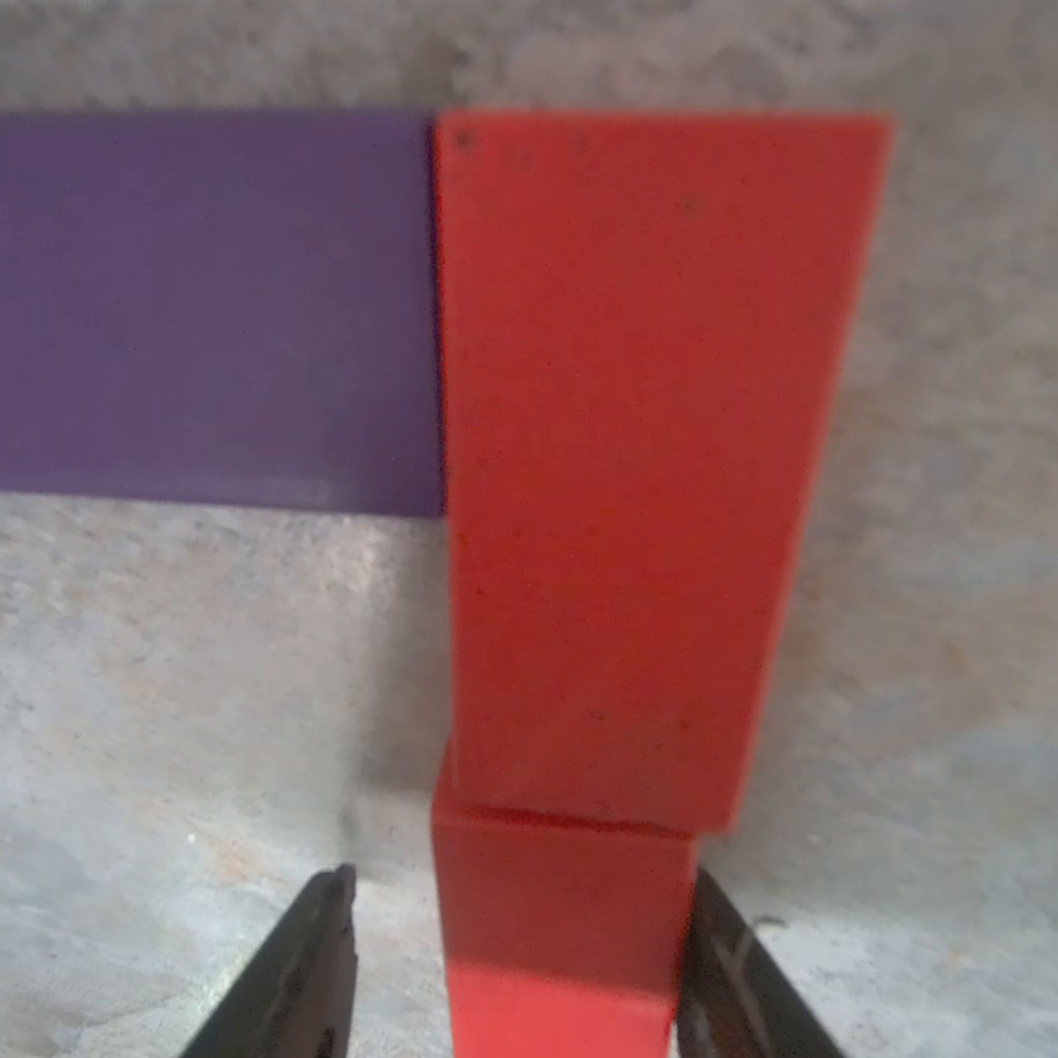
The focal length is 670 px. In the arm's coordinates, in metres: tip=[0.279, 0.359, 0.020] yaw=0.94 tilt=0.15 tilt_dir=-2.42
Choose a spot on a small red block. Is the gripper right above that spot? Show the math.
Small red block: at (563, 909)
Spot straight below the gripper: (513, 893)
Error right in the image ~ 0.008 m
Error up in the image ~ 0.013 m (as if seen from straight overhead; perspective puts the point's pixel below the landing spot)
Image right, in the arm's axes = (cos(yaw), sin(yaw)) = (cos(0.94), sin(0.94)) = (0.590, 0.808)
Image up, in the arm's axes = (-sin(yaw), cos(yaw)) = (-0.808, 0.590)
Move = error right * image right + error up * image up = 0.008 * (0.590, 0.808) + 0.013 * (-0.808, 0.590) = (-0.006, 0.014) m
Target = tip + move = (0.279, 0.359) + (-0.006, 0.014) = (0.273, 0.373) m
Length of the move = sqrt((-0.006)**2 + 0.014**2) = 0.015 m
Lined up (within 0.02 m)? 0.015 < 0.02, so yes
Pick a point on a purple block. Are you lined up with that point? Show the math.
Purple block: at (98, 308)
Spot straight below the gripper: (513, 893)
Error right in the image ~ -0.032 m
Error up in the image ~ 0.077 m
Image right, in the arm's axes = (cos(yaw), sin(yaw)) = (cos(0.94), sin(0.94)) = (0.590, 0.808)
Image up, in the arm's axes = (-sin(yaw), cos(yaw)) = (-0.808, 0.590)
Move = error right * image right + error up * image up = -0.032 * (0.590, 0.808) + 0.077 * (-0.808, 0.590) = (-0.081, 0.020) m
Target = tip + move = (0.279, 0.359) + (-0.081, 0.020) = (0.198, 0.379) m
Length of the move = sqrt((-0.081)**2 + 0.020**2) = 0.083 m
Lined up (within 0.02 m)? 0.083 >= 0.02, so no
